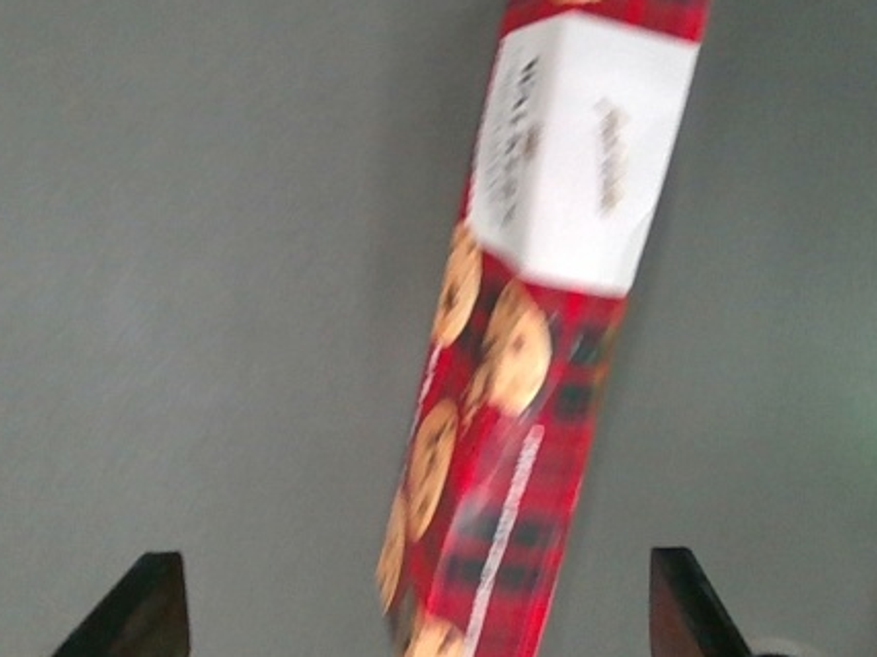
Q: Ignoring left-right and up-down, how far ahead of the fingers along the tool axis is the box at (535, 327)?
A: Approx. 7.4 centimetres.
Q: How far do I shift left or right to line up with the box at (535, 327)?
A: Right: 3.1 centimetres.
